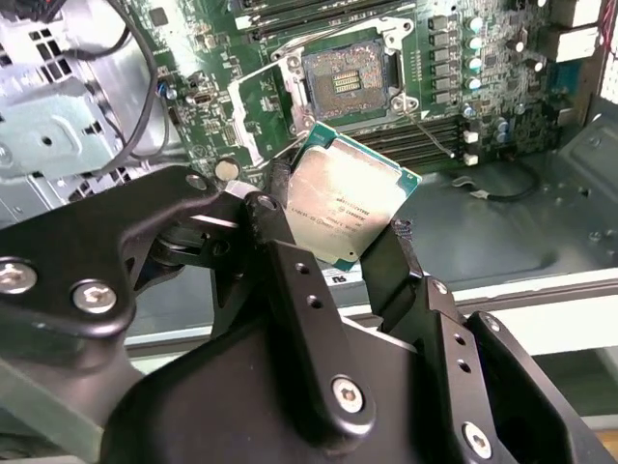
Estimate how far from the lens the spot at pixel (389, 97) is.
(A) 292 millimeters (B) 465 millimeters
(A)
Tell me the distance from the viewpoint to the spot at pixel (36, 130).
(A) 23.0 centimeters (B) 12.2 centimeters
(A)
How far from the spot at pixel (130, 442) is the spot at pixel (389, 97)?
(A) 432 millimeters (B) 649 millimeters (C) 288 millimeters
(C)
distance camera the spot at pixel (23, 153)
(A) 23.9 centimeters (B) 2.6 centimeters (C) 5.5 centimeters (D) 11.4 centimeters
(A)
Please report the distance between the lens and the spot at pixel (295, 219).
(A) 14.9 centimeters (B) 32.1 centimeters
(A)
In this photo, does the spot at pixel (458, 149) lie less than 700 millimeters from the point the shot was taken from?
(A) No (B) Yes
(B)
